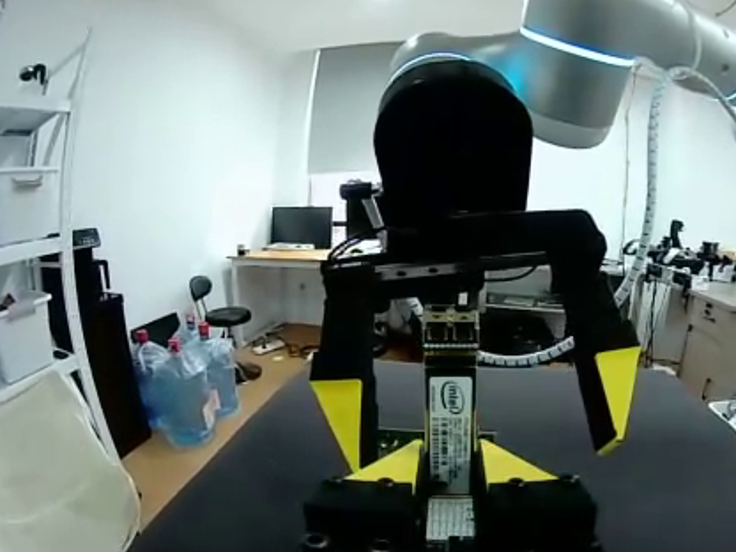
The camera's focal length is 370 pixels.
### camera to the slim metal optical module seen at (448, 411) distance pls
Around 0.12m

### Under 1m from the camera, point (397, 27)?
Nope

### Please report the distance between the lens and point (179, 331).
Around 1.98m

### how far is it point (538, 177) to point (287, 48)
Around 2.49m

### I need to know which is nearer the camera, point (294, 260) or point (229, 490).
Point (229, 490)

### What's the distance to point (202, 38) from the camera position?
Around 2.03m

